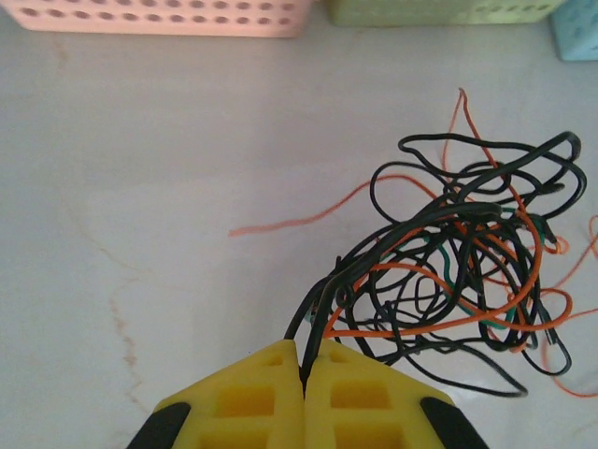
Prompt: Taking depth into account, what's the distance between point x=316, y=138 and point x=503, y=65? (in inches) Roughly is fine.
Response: 7in.

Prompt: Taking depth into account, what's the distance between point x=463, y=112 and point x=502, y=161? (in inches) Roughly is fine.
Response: 2in.

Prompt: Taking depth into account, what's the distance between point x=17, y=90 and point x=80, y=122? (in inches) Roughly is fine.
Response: 2in.

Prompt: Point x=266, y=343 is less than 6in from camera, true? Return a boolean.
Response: False

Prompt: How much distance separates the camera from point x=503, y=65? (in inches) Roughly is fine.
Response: 12in.

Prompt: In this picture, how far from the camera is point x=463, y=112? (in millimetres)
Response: 302mm.

